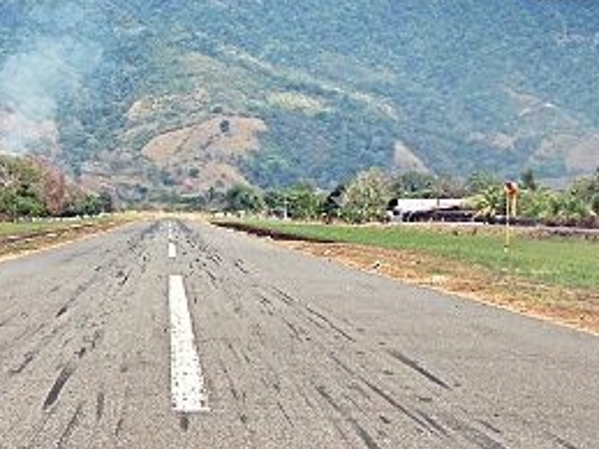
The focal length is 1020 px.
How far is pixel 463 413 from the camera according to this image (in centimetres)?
799

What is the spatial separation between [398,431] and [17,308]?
9482 millimetres

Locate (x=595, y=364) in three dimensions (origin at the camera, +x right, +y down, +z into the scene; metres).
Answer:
(3.04, 1.47, 11.32)

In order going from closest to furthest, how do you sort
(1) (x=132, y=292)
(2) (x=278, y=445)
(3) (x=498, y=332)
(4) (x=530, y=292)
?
(2) (x=278, y=445), (3) (x=498, y=332), (1) (x=132, y=292), (4) (x=530, y=292)

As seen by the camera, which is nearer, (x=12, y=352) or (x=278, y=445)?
(x=278, y=445)

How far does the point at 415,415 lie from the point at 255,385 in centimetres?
164

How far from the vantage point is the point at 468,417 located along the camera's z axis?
7.81 metres

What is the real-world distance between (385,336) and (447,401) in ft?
14.3

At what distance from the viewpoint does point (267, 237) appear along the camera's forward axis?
233ft

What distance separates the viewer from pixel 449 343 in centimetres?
1243

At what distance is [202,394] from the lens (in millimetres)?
8327

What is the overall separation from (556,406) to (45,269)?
783 inches

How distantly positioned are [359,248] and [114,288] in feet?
102

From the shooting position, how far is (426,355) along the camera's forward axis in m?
11.3

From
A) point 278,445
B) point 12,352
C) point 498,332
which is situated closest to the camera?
point 278,445

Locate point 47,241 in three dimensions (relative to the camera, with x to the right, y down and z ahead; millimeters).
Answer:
(-13712, 959, 54623)

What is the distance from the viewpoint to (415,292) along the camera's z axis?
21279 millimetres

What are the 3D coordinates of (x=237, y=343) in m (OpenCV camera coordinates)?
(-0.72, 1.36, 11.69)

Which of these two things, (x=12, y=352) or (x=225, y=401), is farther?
(x=12, y=352)

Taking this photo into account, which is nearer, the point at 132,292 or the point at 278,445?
the point at 278,445

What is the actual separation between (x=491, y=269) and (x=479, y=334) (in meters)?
20.9

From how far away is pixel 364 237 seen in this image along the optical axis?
242ft

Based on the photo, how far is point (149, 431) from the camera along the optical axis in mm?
6900
